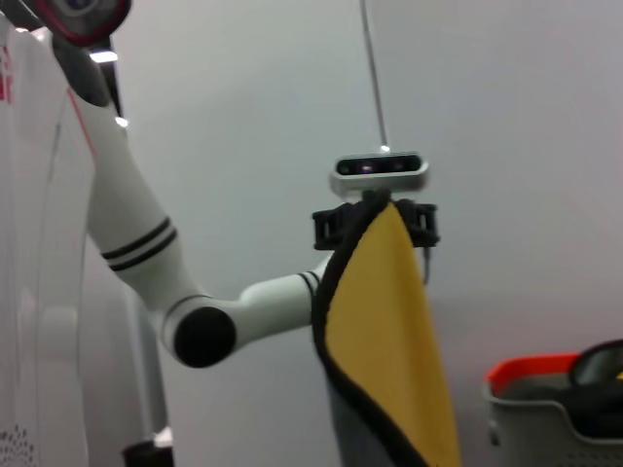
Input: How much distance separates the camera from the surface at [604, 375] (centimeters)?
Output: The camera is 75.2 cm from the surface at [604, 375].
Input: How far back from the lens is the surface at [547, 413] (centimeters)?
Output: It's about 56.8 cm away.
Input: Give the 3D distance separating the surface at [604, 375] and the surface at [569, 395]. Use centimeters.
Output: 17.8 cm
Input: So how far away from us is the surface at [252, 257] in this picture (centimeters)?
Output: Looks like 87.5 cm.
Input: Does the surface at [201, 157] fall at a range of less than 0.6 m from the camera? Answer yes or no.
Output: no
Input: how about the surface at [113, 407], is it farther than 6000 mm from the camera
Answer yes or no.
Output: no
